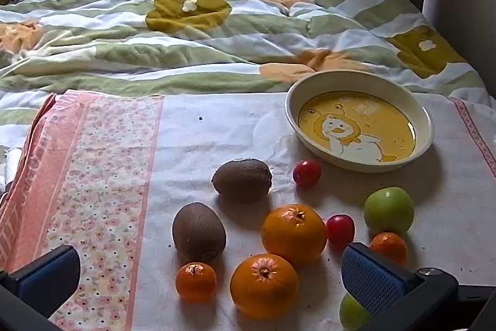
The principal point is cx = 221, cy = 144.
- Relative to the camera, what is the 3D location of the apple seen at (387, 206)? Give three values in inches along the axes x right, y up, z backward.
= (6.9, -2.0, -14.8)
